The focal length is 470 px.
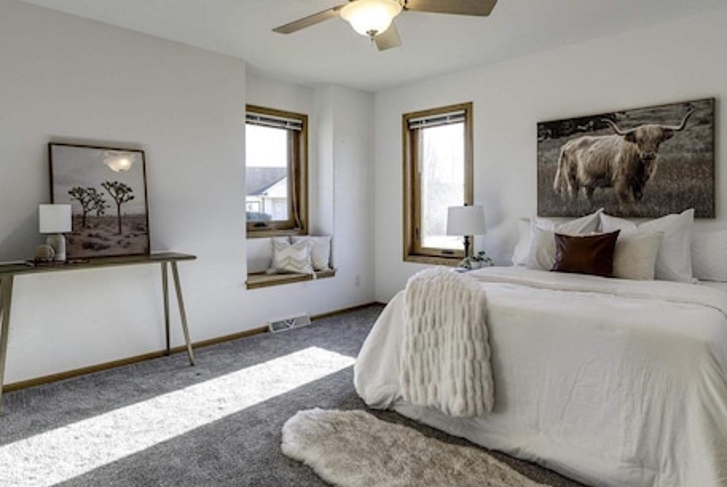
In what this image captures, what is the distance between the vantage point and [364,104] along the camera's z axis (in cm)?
515

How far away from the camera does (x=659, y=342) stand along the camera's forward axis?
6.14ft

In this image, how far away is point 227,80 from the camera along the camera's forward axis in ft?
12.8

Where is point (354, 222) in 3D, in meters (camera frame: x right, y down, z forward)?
(-0.11, -0.24, 5.16)

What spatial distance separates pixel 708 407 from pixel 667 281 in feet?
4.62

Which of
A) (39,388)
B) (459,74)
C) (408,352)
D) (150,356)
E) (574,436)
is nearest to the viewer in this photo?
(574,436)

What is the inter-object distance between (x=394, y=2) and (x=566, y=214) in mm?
2396

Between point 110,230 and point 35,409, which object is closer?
point 35,409

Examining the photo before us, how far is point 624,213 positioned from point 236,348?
317 cm

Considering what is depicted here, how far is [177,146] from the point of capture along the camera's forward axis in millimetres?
3622

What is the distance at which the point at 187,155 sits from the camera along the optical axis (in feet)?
12.1

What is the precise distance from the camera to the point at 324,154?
4904mm

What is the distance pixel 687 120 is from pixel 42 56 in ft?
14.4

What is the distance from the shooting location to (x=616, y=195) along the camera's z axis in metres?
3.60

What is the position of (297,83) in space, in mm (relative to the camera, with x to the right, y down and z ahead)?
(-702, -1684, 4768)

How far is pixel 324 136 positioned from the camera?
488cm

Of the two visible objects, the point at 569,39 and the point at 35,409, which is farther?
the point at 569,39

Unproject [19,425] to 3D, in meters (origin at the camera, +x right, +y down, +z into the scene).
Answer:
(-1.82, 0.95, 2.45)

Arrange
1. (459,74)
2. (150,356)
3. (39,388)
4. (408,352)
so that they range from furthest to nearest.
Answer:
(459,74), (150,356), (39,388), (408,352)

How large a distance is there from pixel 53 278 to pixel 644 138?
14.0 feet

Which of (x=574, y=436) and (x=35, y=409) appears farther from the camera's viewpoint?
(x=35, y=409)

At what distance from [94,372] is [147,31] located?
249 centimetres

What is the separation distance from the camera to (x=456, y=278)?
2.52 meters
